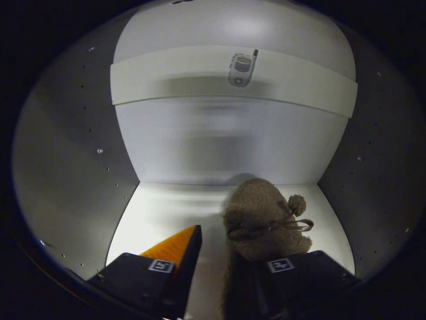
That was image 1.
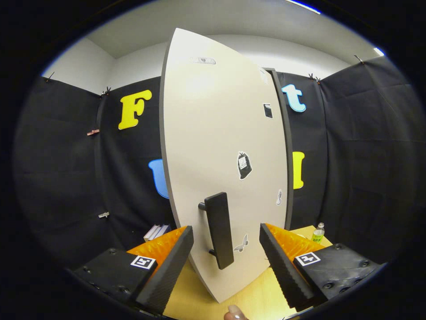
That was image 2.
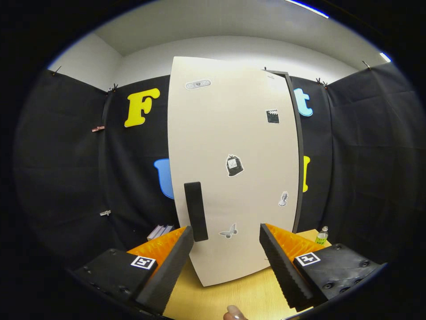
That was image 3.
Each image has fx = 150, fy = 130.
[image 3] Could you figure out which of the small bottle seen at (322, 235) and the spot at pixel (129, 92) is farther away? spot at pixel (129, 92)
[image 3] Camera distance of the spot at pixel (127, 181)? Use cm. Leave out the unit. 96.2
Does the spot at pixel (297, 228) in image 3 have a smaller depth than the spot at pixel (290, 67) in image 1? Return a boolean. false
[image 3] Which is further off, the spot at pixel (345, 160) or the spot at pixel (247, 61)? spot at pixel (247, 61)
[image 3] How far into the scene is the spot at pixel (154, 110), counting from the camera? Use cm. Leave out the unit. 94.1
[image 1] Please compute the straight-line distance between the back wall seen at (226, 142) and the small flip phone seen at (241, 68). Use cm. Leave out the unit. 11.3
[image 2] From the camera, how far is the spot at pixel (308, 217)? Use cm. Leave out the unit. 95.7
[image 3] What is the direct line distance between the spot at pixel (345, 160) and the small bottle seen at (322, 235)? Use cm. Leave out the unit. 72.8
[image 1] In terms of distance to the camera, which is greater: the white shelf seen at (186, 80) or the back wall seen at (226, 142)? back wall
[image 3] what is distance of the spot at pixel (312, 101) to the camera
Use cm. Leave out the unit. 89.6
